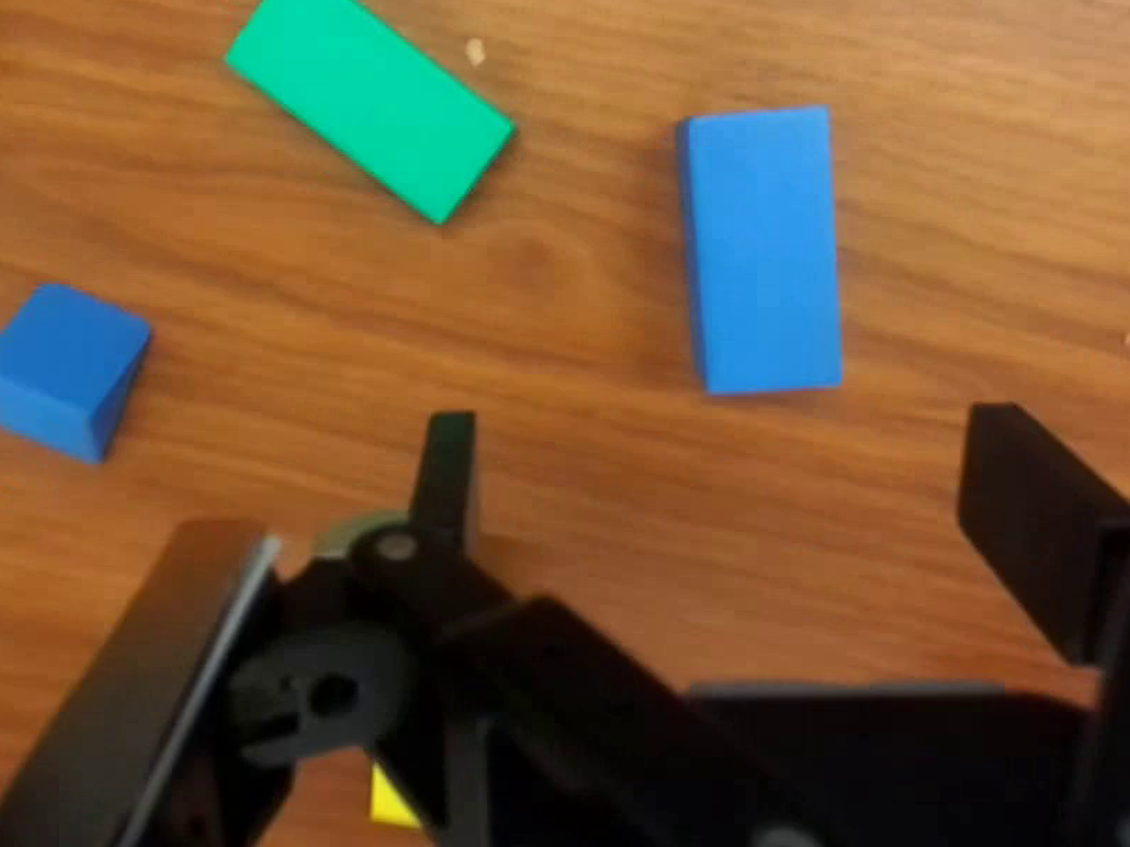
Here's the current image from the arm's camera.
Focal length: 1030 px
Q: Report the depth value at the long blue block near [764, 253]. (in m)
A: 0.218 metres
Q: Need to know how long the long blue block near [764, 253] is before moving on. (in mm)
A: 60 millimetres
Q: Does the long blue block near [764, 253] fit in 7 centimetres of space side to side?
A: yes
